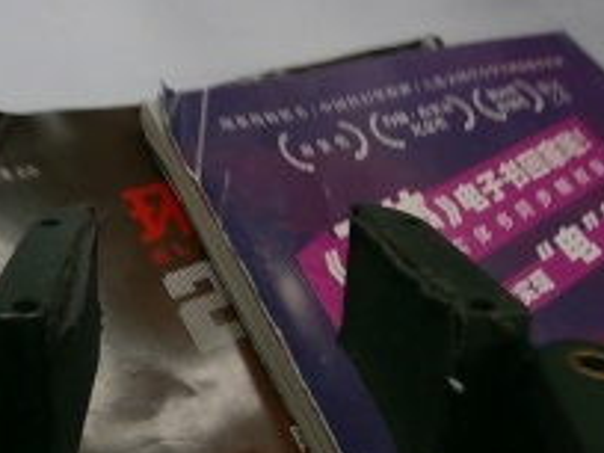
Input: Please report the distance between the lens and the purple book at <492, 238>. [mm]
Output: Around 191 mm.
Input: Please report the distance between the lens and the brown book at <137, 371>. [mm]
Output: Around 144 mm.
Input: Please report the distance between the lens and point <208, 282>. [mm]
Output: Around 162 mm.
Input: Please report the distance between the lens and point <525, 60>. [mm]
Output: Around 244 mm.
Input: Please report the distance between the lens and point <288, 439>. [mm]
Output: Around 148 mm.
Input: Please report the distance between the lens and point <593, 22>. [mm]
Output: Around 306 mm.
